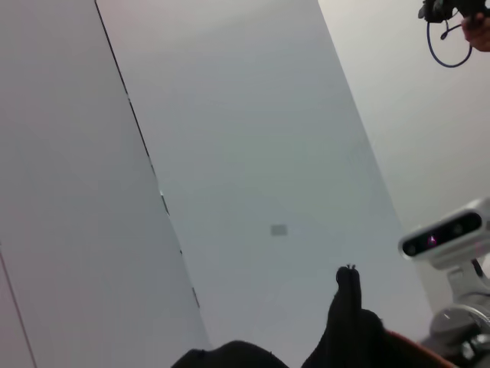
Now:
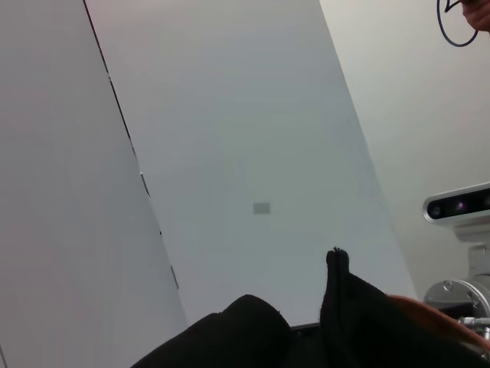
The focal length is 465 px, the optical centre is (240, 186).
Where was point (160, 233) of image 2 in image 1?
[180, 252]
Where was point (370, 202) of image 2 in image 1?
[383, 220]
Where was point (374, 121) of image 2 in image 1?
[388, 137]
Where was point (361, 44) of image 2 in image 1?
[373, 62]
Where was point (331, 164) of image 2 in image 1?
[344, 184]
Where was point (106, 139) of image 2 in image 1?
[129, 165]
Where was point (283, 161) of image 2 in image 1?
[297, 182]
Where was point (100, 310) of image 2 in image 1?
[126, 329]
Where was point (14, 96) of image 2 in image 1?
[44, 130]
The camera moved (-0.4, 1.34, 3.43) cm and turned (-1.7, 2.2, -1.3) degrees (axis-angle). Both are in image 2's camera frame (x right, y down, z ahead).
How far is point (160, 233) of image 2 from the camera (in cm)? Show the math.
Same point in image 1: (180, 252)
Lens distortion: small
Corrected for the turn = (180, 252) rotated by (1.7, -2.2, 1.3) degrees = (161, 237)
Disparity in y = 237 - 233 = 4 px, too small to triangulate
Depth: about 86.8 cm
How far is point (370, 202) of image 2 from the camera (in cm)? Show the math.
Same point in image 1: (383, 220)
Lens distortion: small
Corrected for the turn = (383, 220) rotated by (1.7, -2.2, 1.3) degrees = (363, 209)
Disparity in x = 363 - 370 = -7 px, too small to triangulate
Depth: about 78.2 cm
